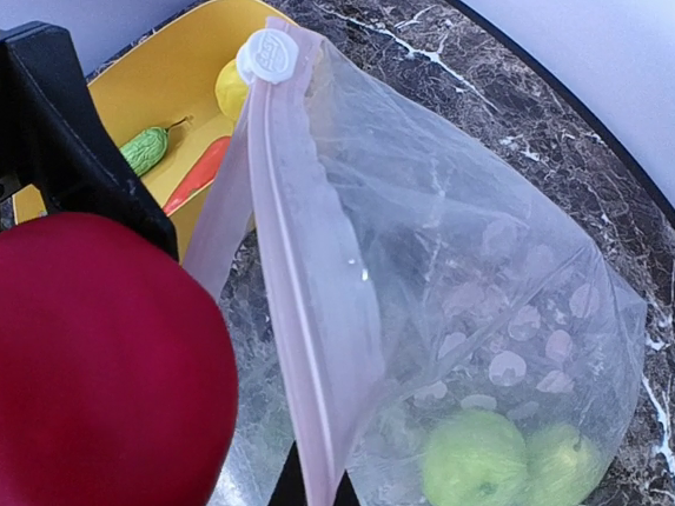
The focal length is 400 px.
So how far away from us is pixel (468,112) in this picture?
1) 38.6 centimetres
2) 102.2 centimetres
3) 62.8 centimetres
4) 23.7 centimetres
1) 38.6 centimetres
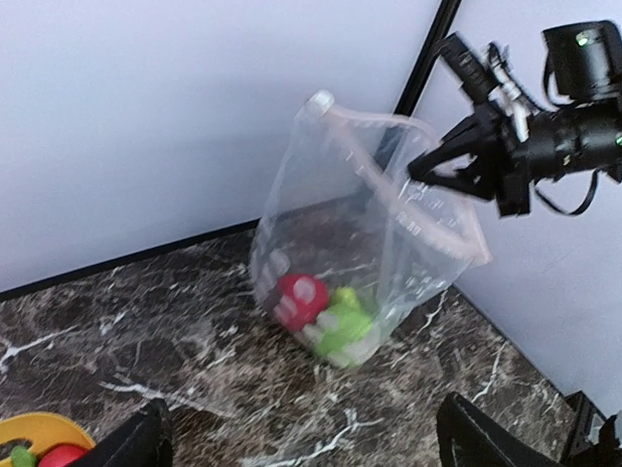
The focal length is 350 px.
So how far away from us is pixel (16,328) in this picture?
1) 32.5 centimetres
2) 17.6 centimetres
1) 32.5 centimetres
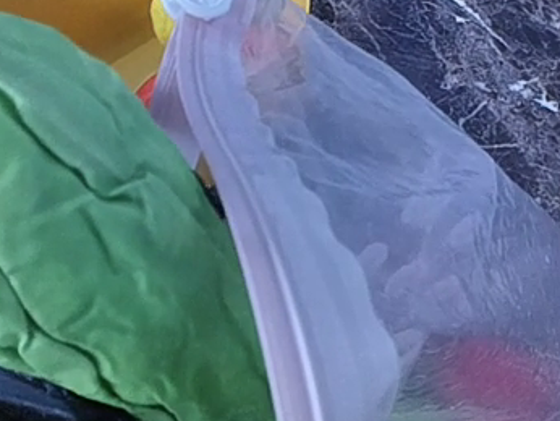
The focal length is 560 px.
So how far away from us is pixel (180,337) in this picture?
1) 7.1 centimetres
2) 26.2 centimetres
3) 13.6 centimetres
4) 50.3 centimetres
1) 7.1 centimetres
